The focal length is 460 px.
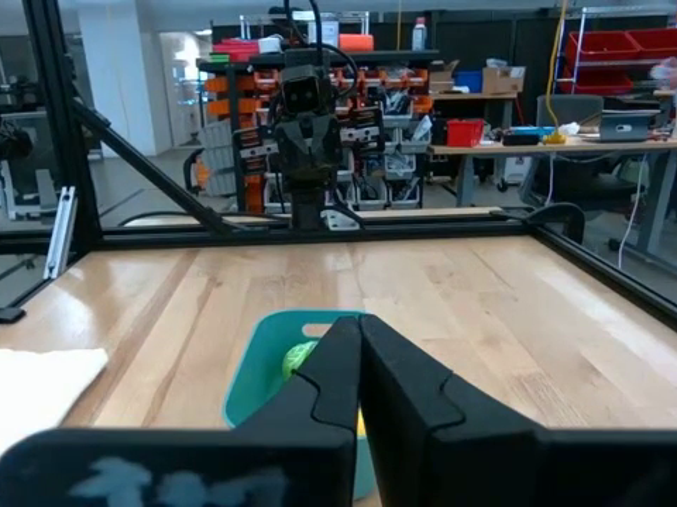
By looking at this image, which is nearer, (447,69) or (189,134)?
(447,69)

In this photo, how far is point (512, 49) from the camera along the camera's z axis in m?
3.867

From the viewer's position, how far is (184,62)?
15.838 ft

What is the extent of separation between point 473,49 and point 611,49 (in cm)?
104.8

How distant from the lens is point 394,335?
0.091 m

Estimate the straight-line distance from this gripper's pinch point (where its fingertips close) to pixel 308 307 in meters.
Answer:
0.435

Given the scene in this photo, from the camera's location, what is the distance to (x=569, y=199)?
287.8 cm

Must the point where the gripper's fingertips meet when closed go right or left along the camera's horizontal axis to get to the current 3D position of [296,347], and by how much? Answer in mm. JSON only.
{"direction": "left", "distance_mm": 39}

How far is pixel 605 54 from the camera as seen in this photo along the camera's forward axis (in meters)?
3.705

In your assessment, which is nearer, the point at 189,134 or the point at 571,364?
the point at 571,364

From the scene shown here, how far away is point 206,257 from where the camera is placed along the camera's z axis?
0.702 m

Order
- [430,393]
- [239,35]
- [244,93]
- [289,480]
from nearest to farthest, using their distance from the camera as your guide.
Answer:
[289,480] < [430,393] < [244,93] < [239,35]

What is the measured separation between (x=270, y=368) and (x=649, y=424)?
290mm

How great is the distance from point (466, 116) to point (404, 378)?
398.5cm

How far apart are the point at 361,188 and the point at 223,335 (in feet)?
6.506

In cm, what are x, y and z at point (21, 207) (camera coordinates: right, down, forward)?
(-198.8, -28.8, 273.8)

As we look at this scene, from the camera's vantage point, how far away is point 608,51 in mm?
3714

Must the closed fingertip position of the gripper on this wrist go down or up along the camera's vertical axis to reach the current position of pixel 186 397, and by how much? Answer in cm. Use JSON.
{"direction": "down", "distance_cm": 10.3}

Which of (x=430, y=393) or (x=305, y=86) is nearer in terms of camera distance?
(x=430, y=393)

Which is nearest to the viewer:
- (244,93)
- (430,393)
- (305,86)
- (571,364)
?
(430,393)

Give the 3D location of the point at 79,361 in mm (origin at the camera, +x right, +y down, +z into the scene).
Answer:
(-236, 99, 401)

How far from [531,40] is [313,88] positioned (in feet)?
13.018

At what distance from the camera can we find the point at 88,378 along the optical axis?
15.10 inches

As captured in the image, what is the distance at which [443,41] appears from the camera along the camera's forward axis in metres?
3.868

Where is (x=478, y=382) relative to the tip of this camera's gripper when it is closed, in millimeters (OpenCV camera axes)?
(116, 92, 292)

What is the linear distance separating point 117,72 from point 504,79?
12.489 ft

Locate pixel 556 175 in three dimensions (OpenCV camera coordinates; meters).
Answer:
(1.302, -0.469, 2.822)
